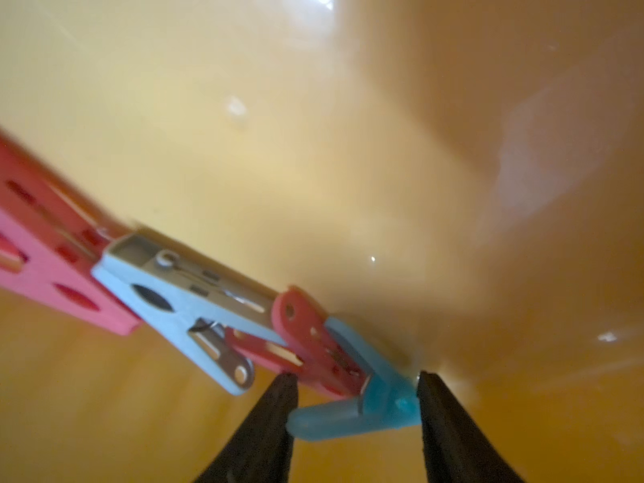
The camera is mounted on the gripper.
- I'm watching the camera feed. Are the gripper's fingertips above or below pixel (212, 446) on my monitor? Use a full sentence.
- The gripper's fingertips appear above pixel (212, 446) in the picture.
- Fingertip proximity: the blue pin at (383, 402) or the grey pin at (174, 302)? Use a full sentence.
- Of the two candidates, the blue pin at (383, 402) and the grey pin at (174, 302), the one nearest the TCP is the blue pin.
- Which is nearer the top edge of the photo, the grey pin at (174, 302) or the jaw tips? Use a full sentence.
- The grey pin at (174, 302) is closer to the top edge than the jaw tips.
